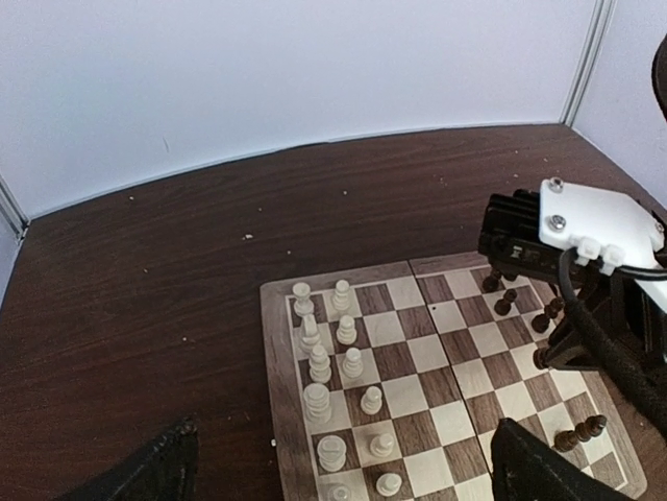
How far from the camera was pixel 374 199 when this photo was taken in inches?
17.50

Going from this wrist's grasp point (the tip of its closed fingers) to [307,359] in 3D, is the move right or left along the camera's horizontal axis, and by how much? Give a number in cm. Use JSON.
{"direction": "left", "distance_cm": 2.9}

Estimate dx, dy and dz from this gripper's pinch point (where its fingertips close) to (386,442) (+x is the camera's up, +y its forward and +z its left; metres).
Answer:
(-0.072, 0.126, -0.028)

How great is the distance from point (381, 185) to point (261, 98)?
22.6cm

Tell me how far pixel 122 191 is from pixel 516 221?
1.745 feet

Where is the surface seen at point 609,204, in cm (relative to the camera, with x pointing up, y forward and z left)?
(2.5, 12.1, -11.5)

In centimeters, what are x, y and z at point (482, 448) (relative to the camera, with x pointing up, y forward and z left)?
(-13.7, 21.9, -10.2)

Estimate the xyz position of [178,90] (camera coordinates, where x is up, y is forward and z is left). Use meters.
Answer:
(0.243, 0.422, 0.234)

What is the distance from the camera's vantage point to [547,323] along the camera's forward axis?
279 mm

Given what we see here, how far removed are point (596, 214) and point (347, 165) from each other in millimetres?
410

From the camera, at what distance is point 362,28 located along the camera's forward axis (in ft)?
1.468

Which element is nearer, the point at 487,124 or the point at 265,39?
the point at 265,39

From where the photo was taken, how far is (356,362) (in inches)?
9.70

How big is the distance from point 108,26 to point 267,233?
0.360m

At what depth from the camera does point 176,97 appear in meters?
0.429

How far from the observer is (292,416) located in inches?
9.35

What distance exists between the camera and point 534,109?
0.665 m

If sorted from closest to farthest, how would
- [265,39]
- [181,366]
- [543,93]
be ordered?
[181,366] → [265,39] → [543,93]

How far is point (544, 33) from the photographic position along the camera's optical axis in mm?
530

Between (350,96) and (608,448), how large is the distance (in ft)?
1.869

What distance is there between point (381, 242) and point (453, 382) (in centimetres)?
18.5

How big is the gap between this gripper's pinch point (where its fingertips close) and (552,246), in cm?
10.4

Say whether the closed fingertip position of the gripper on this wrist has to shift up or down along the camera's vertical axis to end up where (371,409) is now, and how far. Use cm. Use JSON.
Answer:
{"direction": "down", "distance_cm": 5.3}

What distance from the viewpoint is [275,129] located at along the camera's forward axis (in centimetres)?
52.4

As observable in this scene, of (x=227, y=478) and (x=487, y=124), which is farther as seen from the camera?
(x=487, y=124)

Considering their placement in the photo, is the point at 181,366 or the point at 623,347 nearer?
the point at 623,347

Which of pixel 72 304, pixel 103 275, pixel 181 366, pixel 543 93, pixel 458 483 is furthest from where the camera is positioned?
pixel 543 93
